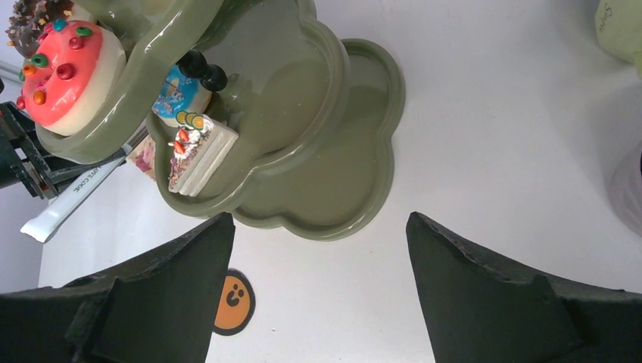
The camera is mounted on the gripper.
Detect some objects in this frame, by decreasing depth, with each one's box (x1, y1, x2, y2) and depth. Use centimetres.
1. orange smiley coaster: [213, 269, 256, 336]; 41.7 cm
2. blue frosted donut: [152, 65, 211, 123]; 29.8 cm
3. toy cake slice: [169, 111, 238, 197]; 27.1 cm
4. green tiered tray: [39, 0, 405, 240]; 25.5 cm
5. pink frosted donut: [16, 20, 126, 136]; 16.7 cm

